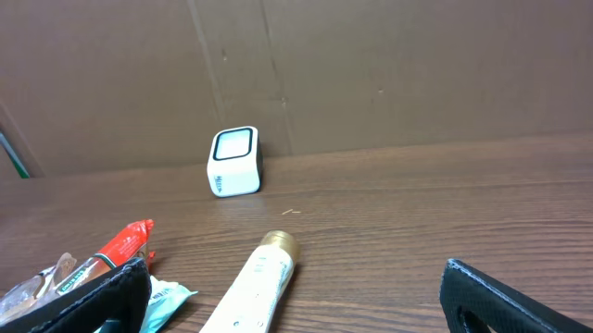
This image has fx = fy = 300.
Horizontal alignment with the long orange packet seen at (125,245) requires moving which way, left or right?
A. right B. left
B

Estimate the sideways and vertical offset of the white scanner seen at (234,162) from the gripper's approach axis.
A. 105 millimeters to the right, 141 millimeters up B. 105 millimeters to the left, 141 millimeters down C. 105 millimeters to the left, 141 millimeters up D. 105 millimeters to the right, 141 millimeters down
B

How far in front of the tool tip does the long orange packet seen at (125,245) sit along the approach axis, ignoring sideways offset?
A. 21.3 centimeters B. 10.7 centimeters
A

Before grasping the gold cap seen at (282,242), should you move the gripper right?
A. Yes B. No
B

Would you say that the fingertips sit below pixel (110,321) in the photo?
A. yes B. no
B

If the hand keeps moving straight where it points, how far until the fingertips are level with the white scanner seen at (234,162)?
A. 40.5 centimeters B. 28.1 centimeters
A

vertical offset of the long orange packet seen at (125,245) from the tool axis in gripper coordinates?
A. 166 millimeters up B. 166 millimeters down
B

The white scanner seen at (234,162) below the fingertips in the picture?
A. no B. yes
A

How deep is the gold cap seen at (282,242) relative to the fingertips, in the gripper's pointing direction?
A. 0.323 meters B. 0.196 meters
B

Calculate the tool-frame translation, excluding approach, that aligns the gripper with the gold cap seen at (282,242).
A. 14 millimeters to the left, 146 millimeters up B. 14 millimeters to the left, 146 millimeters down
B

